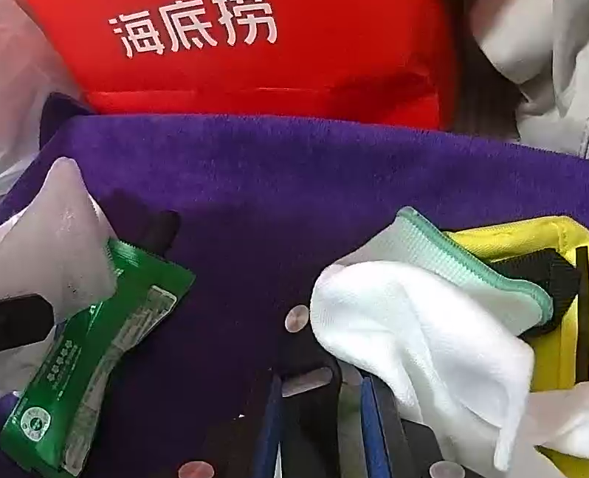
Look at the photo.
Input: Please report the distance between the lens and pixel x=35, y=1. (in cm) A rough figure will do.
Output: 21 cm.
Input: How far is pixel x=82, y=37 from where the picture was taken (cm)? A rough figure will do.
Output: 22 cm.
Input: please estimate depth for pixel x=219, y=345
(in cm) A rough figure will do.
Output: 19 cm.
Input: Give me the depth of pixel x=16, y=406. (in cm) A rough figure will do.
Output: 18 cm.
